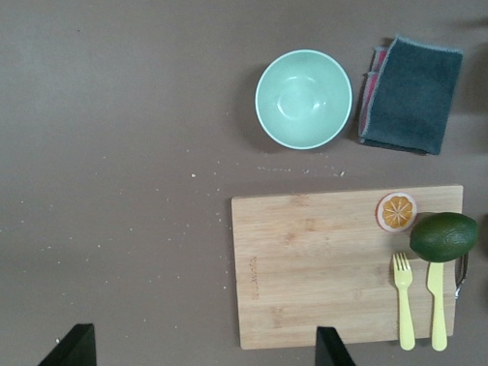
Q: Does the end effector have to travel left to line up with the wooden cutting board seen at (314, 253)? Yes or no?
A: No
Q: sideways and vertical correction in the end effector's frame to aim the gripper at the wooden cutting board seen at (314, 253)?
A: 13.0 centimetres to the right / 6.2 centimetres down
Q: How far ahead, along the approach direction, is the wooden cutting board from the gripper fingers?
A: Roughly 37.1 centimetres
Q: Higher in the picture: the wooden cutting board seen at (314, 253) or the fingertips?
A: The wooden cutting board seen at (314, 253)
